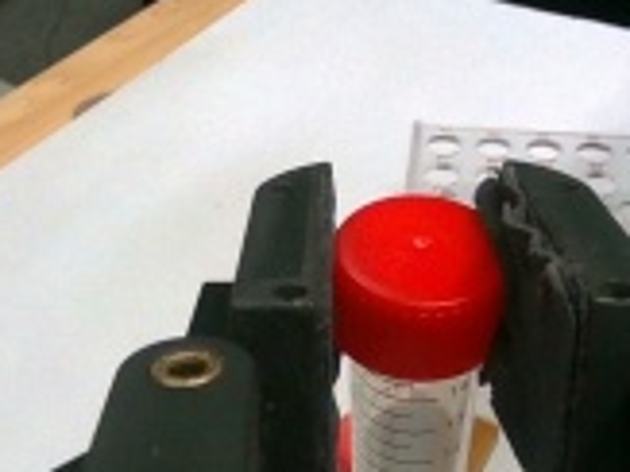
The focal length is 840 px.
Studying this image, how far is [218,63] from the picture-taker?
2.059 feet

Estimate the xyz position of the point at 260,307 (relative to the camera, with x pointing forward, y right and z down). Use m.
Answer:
(0.075, -0.005, 0.006)

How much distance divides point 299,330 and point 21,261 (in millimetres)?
429

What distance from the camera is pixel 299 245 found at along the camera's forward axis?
0.085 metres

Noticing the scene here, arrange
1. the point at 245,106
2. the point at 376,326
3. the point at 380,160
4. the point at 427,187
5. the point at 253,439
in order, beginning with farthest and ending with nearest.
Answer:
the point at 245,106 > the point at 380,160 > the point at 427,187 > the point at 376,326 > the point at 253,439

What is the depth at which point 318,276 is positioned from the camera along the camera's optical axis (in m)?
0.081

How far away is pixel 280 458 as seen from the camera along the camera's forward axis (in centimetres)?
8.1

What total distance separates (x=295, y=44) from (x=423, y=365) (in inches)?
22.79

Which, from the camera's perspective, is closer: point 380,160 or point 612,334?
point 612,334

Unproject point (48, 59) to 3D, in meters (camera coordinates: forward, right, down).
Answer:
(1.909, -0.605, -0.400)

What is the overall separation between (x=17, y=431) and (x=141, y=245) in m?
0.130

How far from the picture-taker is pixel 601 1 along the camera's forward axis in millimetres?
1184

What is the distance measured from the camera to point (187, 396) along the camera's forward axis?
68mm

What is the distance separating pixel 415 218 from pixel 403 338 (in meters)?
0.016

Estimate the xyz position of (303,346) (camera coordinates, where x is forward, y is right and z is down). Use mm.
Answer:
(76, -1, 10)

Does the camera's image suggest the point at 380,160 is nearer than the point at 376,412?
No

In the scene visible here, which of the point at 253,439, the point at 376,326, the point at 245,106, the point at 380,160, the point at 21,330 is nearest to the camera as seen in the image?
the point at 253,439

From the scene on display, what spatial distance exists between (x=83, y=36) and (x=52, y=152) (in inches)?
60.91

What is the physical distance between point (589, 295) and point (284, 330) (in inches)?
1.06

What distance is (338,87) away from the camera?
1.938ft

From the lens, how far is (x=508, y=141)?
41.3 cm

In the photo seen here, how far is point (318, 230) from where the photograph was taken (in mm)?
89

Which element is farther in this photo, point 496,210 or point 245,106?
point 245,106
